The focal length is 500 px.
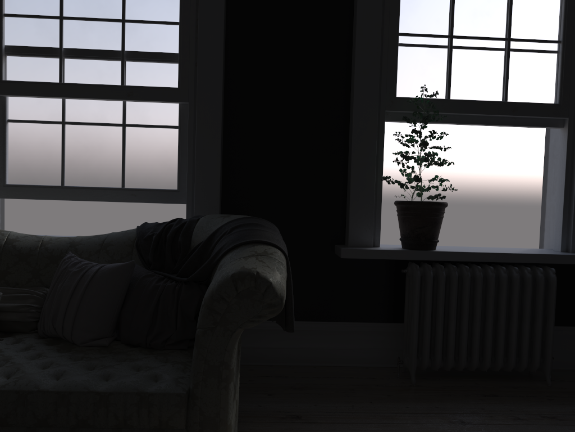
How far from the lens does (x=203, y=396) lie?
2.05 m

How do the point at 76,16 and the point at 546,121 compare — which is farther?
the point at 546,121

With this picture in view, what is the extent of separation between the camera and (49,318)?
2.64m

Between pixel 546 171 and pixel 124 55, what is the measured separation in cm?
341

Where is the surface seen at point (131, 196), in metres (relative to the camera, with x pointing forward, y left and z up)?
(3.59, 1.13, 0.21)

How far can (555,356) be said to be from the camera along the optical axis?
12.6ft

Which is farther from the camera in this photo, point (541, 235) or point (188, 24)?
point (541, 235)

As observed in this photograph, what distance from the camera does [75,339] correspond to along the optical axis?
2540mm

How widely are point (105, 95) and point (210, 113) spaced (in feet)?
2.45

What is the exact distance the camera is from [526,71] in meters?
3.65

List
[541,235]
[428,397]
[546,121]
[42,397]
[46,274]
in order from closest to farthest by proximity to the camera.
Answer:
1. [42,397]
2. [46,274]
3. [428,397]
4. [546,121]
5. [541,235]

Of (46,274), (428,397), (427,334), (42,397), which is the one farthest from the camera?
(427,334)

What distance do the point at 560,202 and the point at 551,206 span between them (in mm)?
277

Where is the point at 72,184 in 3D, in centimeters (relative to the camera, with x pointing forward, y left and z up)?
(359, 155, 30)

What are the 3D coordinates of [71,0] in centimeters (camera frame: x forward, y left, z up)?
(347, 151, 157)

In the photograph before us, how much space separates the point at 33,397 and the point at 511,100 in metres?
3.53

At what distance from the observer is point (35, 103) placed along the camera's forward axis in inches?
140

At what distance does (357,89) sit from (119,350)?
7.67 feet

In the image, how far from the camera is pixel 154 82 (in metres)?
3.53

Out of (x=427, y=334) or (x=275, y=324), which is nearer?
(x=427, y=334)

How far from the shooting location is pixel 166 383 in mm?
2128

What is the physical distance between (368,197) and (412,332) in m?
0.99

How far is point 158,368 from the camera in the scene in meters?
2.25
